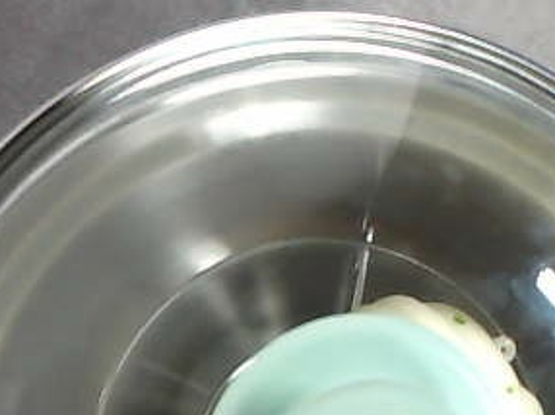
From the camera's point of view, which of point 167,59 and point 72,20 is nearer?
point 167,59

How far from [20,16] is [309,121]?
0.607 feet

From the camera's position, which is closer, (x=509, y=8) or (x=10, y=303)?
(x=10, y=303)

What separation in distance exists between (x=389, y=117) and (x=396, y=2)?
168mm

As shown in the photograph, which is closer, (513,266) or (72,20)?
(513,266)

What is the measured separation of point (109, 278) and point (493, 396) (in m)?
0.078

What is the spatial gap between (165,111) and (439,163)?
0.052 metres

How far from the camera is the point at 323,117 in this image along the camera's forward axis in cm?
16.8

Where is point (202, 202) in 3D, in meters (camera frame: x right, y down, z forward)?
(-0.014, -0.001, 0.169)

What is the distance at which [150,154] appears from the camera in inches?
6.44

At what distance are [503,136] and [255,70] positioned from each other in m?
0.048

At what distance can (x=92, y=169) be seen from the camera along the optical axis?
0.526 feet

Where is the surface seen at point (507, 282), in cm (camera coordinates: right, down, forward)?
(4.6, 1.5, 17.4)

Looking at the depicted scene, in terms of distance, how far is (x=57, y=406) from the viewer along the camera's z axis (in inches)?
6.45

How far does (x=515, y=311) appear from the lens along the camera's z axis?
0.174 metres

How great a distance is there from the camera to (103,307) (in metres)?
0.167

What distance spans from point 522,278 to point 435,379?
0.202 ft

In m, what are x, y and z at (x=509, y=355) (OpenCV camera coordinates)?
(0.047, 0.030, 0.175)

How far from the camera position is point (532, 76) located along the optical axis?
0.536 feet

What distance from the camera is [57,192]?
15.9 centimetres

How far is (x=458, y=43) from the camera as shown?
0.165m
